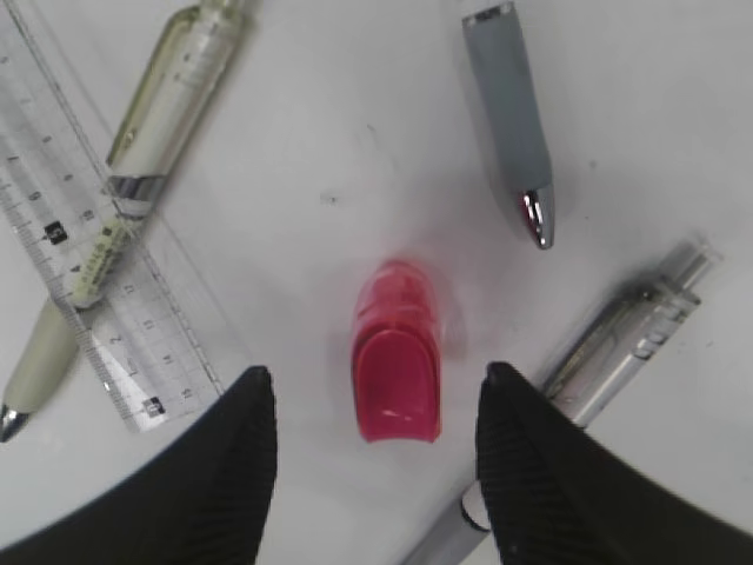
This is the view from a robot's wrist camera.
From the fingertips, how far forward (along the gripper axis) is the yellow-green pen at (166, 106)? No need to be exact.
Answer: Close to 4 centimetres.
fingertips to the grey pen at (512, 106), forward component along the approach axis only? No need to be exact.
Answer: 3 centimetres or so.
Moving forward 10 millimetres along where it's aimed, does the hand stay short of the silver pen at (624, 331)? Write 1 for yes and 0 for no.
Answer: 1
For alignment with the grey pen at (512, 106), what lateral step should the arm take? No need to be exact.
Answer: 3 centimetres to the right, approximately.
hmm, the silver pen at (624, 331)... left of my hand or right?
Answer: Right, as far as I can tell.
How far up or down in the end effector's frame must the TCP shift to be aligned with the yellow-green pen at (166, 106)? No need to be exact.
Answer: The gripper should go 5 centimetres up.
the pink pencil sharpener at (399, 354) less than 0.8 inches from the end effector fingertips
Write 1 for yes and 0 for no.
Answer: 1
